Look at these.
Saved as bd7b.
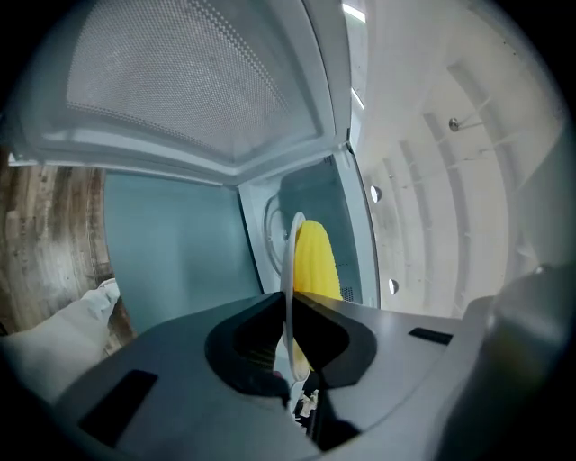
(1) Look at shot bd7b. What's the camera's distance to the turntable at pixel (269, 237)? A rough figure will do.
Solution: 301 mm
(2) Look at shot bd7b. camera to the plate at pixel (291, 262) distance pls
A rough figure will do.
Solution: 109 mm
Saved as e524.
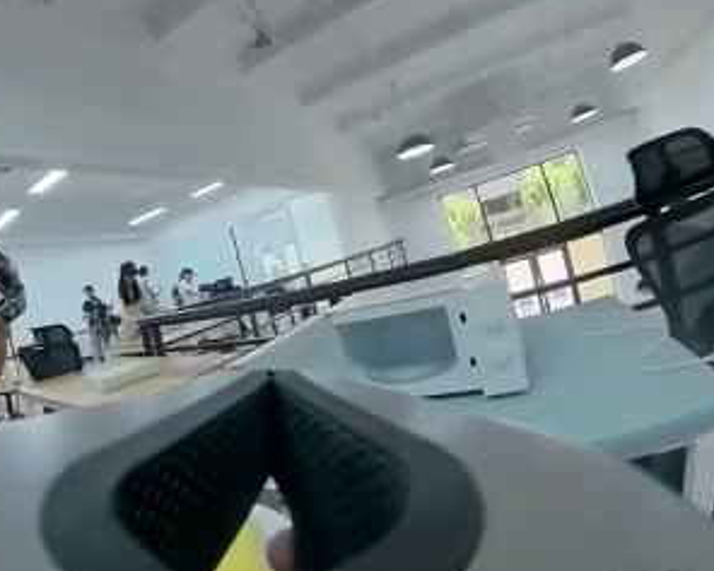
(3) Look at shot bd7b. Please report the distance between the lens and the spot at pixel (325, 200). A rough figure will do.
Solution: 434 mm
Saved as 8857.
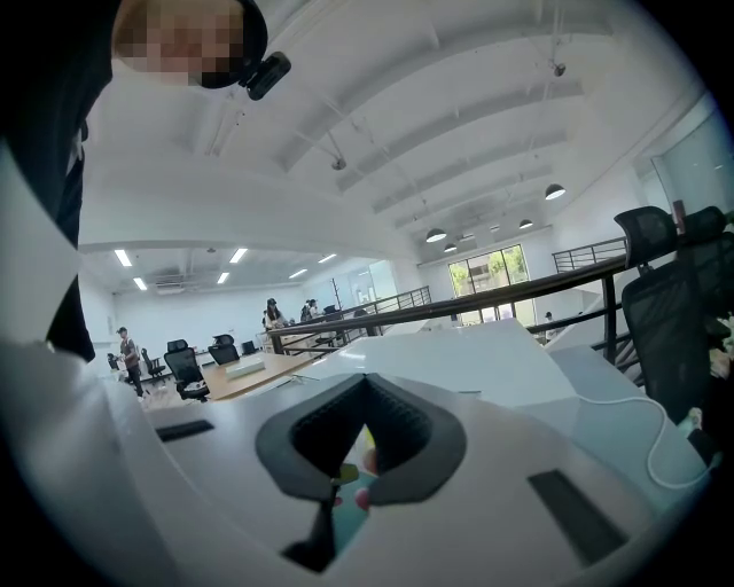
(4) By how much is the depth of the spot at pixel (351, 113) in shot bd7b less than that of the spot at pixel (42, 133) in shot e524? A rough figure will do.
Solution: 1569 mm
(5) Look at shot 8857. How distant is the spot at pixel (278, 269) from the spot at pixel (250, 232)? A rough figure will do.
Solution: 3091 mm
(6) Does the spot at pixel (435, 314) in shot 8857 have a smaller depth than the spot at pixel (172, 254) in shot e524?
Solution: yes
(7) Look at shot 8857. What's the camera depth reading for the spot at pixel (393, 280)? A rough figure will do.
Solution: 4700 mm
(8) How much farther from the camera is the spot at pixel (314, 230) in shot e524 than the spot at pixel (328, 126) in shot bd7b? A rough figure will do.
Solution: 5286 mm
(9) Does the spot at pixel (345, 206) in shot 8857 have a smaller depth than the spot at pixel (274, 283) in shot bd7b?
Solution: no
